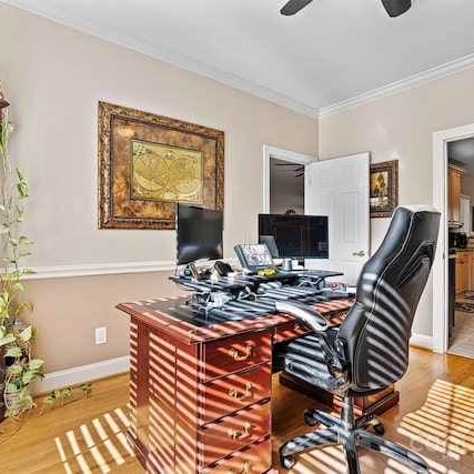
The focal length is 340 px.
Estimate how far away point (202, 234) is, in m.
2.070
